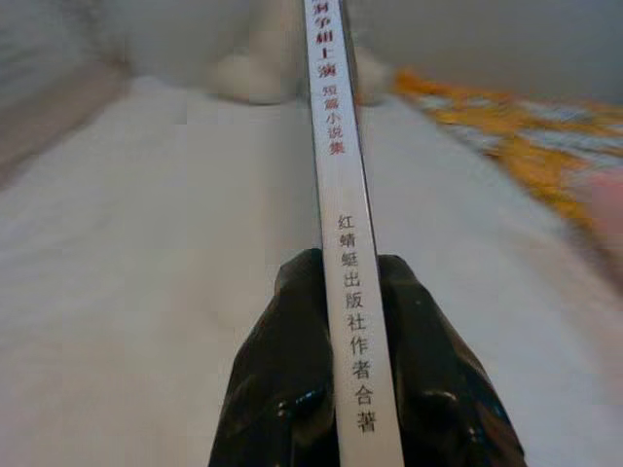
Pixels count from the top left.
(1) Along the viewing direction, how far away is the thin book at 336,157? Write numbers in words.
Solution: Eight centimetres.
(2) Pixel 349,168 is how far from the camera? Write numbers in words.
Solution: Eight centimetres.
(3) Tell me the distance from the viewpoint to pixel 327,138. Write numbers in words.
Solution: Nine centimetres.
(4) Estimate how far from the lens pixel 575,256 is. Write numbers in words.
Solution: Fifty centimetres.
